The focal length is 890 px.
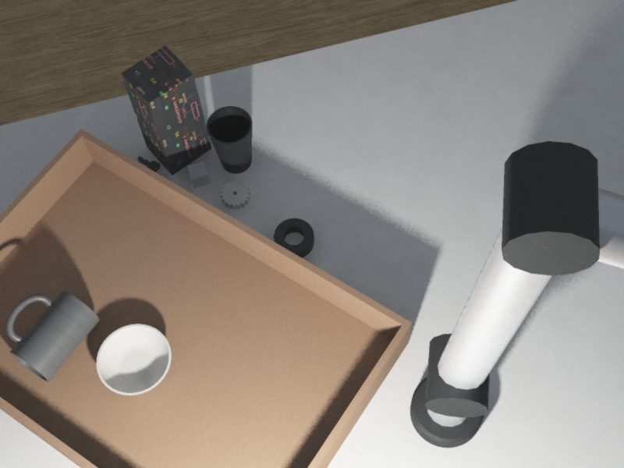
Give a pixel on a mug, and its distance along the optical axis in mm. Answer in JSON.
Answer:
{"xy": [51, 333], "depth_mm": 1230}

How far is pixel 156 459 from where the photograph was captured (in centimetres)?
121.0

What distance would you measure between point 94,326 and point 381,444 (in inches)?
17.80

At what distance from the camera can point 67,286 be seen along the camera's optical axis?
52.64 inches

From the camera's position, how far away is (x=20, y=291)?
4.383 ft

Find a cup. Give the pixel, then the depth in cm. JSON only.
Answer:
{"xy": [228, 131], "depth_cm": 140.6}

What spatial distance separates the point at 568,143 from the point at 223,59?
1.774 m

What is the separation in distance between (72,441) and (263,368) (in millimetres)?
282

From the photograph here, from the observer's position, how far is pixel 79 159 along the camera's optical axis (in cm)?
140.6

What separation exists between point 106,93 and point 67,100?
0.337ft

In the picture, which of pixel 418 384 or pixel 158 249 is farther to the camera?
pixel 158 249

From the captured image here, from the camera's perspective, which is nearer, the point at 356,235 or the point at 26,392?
the point at 26,392

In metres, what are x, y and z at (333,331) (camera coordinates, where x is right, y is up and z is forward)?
(0.031, -0.141, 1.289)

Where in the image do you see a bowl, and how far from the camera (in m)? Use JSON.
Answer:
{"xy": [133, 359], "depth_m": 1.274}

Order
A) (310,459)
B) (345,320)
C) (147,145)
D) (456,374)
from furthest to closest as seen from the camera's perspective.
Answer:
(147,145)
(345,320)
(310,459)
(456,374)

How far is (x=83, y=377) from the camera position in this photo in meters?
1.269

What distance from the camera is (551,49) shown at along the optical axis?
152.1 cm

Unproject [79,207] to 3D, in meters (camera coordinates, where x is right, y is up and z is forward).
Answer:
(-0.367, 0.041, 1.401)

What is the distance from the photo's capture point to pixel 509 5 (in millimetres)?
1569

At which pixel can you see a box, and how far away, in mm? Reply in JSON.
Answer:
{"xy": [168, 109], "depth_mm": 1295}

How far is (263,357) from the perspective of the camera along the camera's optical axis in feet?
4.178
